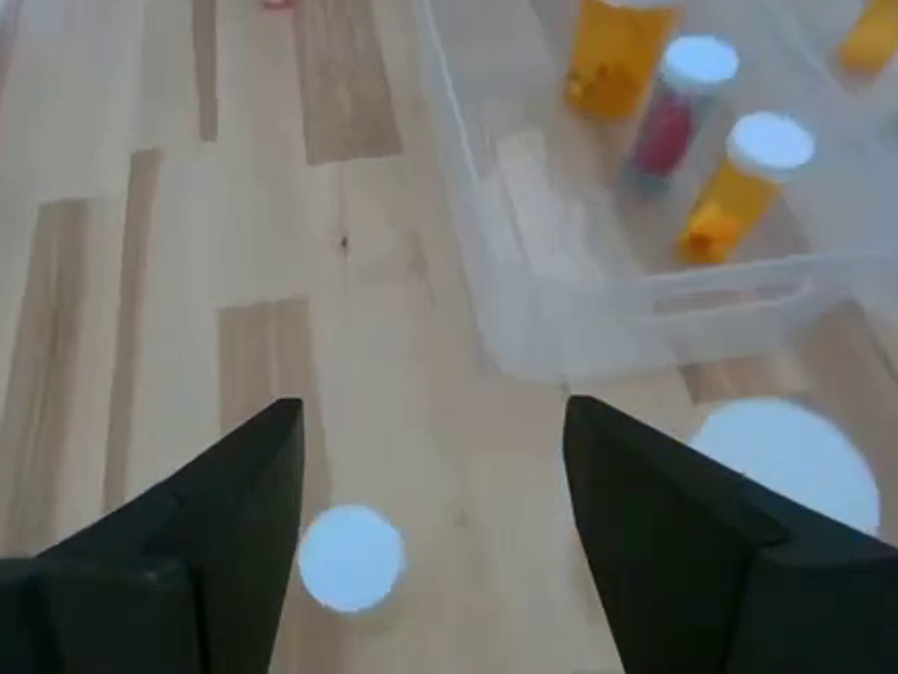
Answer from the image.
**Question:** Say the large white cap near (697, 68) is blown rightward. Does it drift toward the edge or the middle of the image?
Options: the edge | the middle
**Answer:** the edge

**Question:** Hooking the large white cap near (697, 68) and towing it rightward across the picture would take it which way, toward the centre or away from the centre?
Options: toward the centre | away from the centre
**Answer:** away from the centre

